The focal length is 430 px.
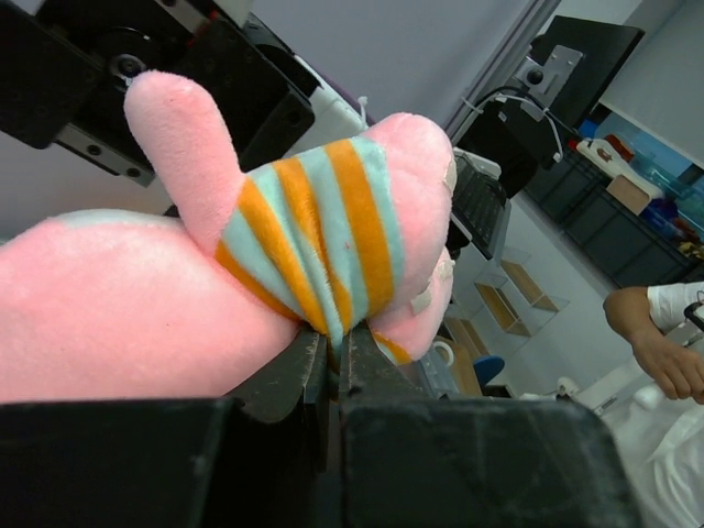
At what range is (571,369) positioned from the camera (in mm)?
1868

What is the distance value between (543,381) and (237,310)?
2.077 meters

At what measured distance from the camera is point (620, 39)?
0.612 meters

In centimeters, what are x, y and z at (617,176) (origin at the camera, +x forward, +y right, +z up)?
(224.9, 138.4, 49.4)

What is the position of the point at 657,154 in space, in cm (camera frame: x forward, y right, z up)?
(226.0, 160.4, 61.4)

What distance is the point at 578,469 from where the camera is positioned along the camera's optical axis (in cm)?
3.0

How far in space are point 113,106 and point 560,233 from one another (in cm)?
249.2

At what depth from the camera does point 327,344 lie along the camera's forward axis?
11.2 cm

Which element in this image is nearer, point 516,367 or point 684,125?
point 516,367

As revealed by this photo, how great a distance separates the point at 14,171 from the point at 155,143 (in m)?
0.718

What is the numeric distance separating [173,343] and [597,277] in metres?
2.262

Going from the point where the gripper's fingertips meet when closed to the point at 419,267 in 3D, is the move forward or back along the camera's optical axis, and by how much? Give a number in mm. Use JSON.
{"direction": "back", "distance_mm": 26}

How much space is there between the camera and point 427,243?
0.121 meters

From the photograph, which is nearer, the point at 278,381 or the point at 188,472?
the point at 188,472

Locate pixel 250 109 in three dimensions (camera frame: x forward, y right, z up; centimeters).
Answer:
(20.8, -5.1, 7.8)

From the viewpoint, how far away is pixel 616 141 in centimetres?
245.2

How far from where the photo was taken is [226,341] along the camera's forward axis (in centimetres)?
11.2

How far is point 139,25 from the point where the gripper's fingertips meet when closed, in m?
0.150

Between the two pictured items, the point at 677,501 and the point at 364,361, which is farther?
the point at 677,501

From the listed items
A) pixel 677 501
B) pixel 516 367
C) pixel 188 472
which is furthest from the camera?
pixel 516 367

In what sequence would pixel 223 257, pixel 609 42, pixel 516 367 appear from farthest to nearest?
pixel 516 367, pixel 609 42, pixel 223 257

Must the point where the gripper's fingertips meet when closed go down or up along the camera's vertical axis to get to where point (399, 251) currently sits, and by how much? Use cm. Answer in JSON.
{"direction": "up", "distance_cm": 2.1}

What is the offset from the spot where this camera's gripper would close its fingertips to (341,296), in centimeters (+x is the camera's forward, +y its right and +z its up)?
(-3.1, 0.2, 0.9)

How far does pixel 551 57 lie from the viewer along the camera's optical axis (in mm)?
754

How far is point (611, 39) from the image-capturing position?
63.2cm

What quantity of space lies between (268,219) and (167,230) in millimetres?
28

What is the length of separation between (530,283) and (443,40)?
1.557m
